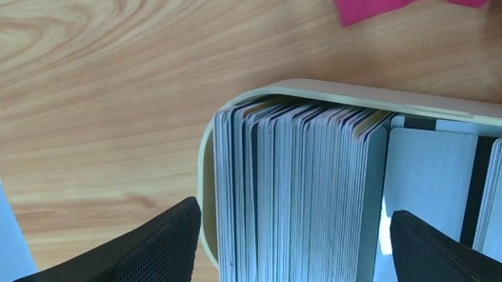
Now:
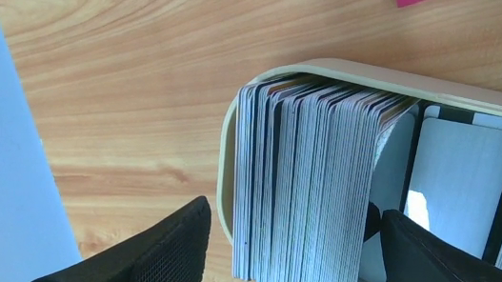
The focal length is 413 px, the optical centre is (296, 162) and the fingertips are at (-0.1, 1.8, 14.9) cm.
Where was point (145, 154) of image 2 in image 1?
[110, 184]
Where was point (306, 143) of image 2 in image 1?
[284, 161]
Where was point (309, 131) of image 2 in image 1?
[286, 149]
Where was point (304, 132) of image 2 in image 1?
[282, 151]
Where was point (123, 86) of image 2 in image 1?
[83, 117]
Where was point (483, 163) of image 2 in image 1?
[449, 165]
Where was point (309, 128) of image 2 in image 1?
[286, 146]
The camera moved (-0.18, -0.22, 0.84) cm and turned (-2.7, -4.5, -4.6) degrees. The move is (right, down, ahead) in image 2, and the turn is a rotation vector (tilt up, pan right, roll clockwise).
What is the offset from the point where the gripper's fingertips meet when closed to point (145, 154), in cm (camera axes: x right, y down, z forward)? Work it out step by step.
In image 1: (110, 184)
Lens distortion: small
Corrected for the turn = (110, 184) rotated by (2.7, 4.5, 4.6) degrees = (147, 151)
Shift in y = 151 − 154 = -3 px, too small to triangulate
Depth ≈ 25.6 cm
Right of the camera = (x − centre x) × depth ÷ focal length = (145 − 296) × 25.6 ÷ 413 = -9.4 cm
Down from the camera = (y − centre y) × depth ÷ focal length = (154 − 162) × 25.6 ÷ 413 = -0.5 cm
Offset = (right, down, depth) − fingertips = (-9.4, -0.5, 25.6) − (-0.1, 1.8, 14.9) = (-9.3, -2.3, 10.7) cm
Between the fingers? no
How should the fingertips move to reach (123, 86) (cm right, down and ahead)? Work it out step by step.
In image 1: (83, 117)
Lens distortion: small
Corrected for the turn = (83, 117) rotated by (2.7, 4.5, 4.6) degrees = (126, 84)
Shift in x = 126 − 123 = 3 px, too small to triangulate
Depth ≈ 24.5 cm
Right of the camera ≈ -10.4 cm
Down from the camera ≈ -4.6 cm
Offset = (right, down, depth) − fingertips = (-10.4, -4.6, 24.5) − (-0.1, 1.8, 14.9) = (-10.3, -6.4, 9.6) cm
Between the fingers? no
